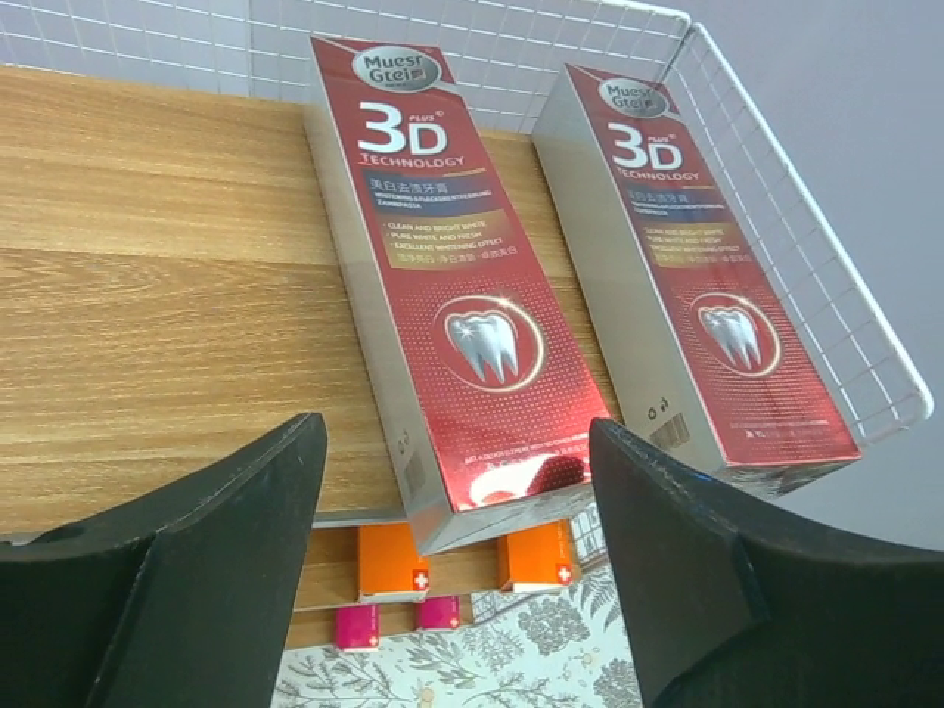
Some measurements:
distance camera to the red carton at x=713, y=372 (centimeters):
18.4
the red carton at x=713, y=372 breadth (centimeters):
6.6
